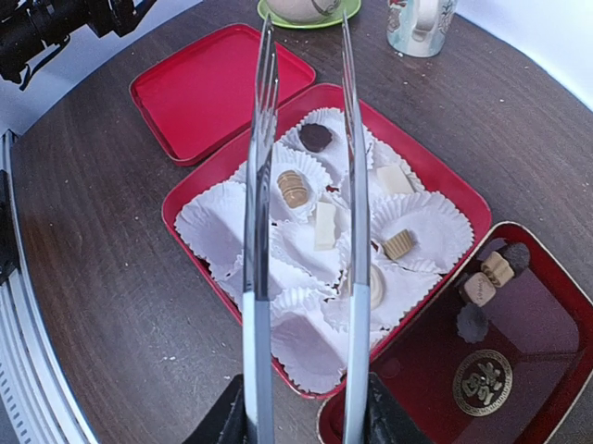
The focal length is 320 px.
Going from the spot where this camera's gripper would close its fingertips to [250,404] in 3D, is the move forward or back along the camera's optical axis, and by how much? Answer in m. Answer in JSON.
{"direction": "back", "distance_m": 0.024}

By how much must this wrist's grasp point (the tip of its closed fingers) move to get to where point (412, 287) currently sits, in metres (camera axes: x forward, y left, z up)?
(0.123, -0.079, 0.006)

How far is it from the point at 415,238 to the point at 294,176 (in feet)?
0.373

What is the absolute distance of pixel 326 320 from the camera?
21.5cm

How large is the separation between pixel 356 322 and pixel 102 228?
1.008 ft

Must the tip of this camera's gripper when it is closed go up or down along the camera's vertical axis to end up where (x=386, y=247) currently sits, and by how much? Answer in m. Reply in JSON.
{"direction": "up", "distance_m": 0.033}

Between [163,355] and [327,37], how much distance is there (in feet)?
1.351

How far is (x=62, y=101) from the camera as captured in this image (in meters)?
0.391

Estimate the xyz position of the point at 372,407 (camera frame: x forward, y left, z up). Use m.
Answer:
(0.071, -0.018, -0.049)

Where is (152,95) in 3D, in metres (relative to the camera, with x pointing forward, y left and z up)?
(0.352, 0.192, 0.160)

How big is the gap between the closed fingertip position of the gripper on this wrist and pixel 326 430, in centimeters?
14.2

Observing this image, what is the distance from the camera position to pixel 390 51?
0.349 meters

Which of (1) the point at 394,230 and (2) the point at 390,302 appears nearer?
(2) the point at 390,302

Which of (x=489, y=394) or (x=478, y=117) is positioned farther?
(x=478, y=117)

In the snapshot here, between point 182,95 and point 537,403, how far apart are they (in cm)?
49.3

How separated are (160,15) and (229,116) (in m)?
0.315

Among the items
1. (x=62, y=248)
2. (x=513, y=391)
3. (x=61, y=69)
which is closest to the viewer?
(x=513, y=391)

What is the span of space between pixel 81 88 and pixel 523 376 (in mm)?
679

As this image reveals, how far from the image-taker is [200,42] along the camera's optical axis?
37.8 centimetres

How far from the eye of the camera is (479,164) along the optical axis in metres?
0.276

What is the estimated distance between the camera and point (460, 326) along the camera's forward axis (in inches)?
7.96

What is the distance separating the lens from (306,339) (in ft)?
0.723

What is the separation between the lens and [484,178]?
0.883 ft

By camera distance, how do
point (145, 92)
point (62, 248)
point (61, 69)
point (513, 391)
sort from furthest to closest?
point (61, 69) → point (145, 92) → point (62, 248) → point (513, 391)

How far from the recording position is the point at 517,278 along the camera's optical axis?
228 mm

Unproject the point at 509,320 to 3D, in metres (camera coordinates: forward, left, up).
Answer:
(0.215, -0.175, -0.085)
